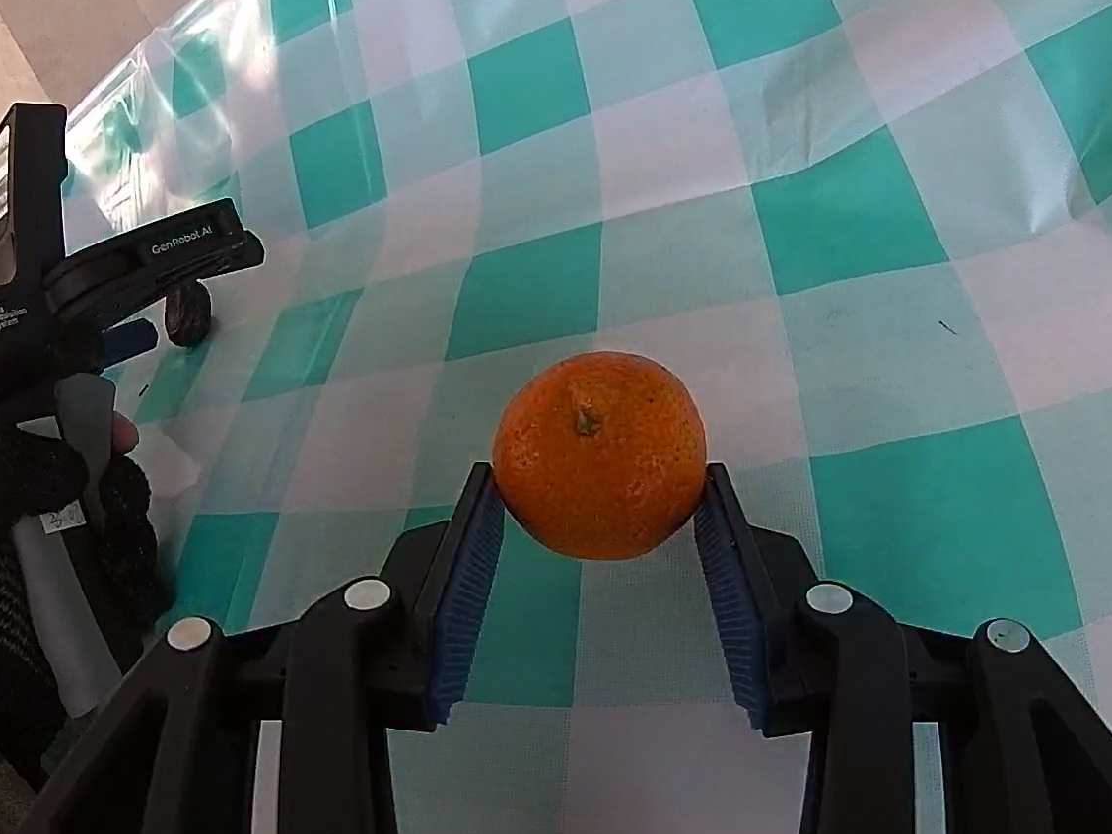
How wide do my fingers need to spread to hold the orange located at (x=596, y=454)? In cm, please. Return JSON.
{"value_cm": 4.0}

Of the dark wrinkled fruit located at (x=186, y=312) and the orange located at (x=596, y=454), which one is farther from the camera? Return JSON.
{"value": "dark wrinkled fruit"}

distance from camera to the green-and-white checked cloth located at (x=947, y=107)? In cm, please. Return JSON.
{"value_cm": 16.7}

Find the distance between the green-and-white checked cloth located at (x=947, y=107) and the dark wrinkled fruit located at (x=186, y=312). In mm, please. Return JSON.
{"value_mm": 372}

